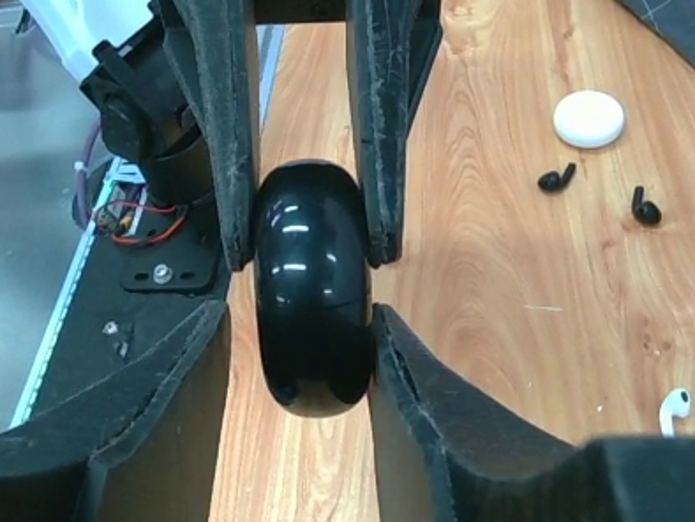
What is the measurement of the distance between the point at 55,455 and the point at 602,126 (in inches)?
19.27

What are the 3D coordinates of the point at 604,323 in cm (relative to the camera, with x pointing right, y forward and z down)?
(15.7, 42.6, 3.8)

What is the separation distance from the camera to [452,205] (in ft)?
1.627

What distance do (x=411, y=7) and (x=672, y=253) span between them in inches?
15.19

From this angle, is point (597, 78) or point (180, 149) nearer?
point (180, 149)

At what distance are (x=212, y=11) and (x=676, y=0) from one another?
54.4cm

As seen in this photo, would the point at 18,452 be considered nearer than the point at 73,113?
Yes

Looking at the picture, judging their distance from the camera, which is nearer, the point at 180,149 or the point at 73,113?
the point at 180,149

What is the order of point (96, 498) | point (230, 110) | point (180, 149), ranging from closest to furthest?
point (96, 498) → point (230, 110) → point (180, 149)

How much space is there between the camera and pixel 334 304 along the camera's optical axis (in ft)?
0.367

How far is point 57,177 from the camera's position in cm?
57.5

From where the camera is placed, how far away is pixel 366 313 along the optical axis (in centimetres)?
11.7

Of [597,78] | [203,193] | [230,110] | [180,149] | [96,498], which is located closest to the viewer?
[96,498]

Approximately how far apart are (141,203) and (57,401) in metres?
0.166

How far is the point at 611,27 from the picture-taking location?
582mm

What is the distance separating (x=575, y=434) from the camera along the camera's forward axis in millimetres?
389

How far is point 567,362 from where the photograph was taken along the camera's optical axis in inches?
16.33

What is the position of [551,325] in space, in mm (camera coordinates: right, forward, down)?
(126, 430, 39)

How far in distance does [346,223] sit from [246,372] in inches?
13.46

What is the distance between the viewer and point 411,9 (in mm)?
118

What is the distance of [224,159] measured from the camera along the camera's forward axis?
0.118 m

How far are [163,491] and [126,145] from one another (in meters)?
0.385

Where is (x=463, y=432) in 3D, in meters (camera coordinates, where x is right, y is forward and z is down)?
(0.013, 0.082, 0.020)
